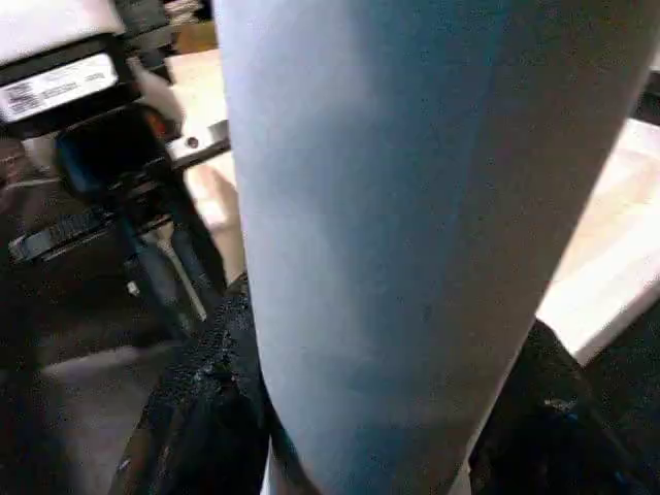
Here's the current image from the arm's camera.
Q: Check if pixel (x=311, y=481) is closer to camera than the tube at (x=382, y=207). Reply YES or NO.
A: NO
